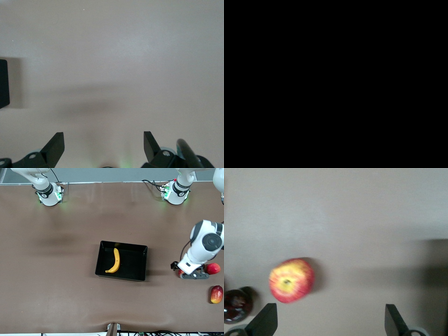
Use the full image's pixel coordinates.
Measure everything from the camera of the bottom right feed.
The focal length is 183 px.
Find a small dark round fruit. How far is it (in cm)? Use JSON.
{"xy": [233, 305], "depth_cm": 31.1}
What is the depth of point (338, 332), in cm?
34.8
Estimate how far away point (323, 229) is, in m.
0.335
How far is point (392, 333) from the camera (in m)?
0.126
